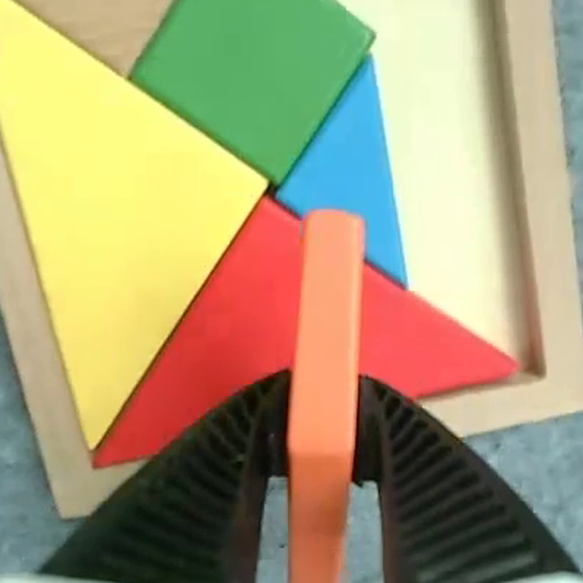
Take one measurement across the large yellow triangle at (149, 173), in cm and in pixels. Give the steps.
Physical size ≈ 4.2 cm
Edge pixels: (22, 209), (228, 152)
Size in the image = √((228 - 22)² + (209 - 152)²) = 214 px
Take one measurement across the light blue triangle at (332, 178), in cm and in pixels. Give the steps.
Physical size ≈ 2.3 cm
Edge pixels: (279, 187), (389, 170)
Size in the image = √((389 - 279)² + (187 - 170)²) = 111 px
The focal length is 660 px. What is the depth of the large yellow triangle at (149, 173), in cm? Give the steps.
Depth = focal length · physical size / size in the image = 660 · 4.2 / 214 = 13.0 cm
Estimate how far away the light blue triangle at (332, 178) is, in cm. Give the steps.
Depth = focal length · physical size / size in the image = 660 · 2.3 / 111 = 13.7 cm
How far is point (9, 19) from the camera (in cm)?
12.4
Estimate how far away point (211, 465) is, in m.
0.096
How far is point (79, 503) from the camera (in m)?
0.143
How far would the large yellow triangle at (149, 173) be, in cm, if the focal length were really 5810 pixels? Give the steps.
Depth = focal length · physical size / size in the image = 5810 · 4.2 / 214 = 114.0 cm
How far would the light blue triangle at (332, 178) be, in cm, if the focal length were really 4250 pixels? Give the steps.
Depth = focal length · physical size / size in the image = 4250 · 2.3 / 111 = 88.1 cm
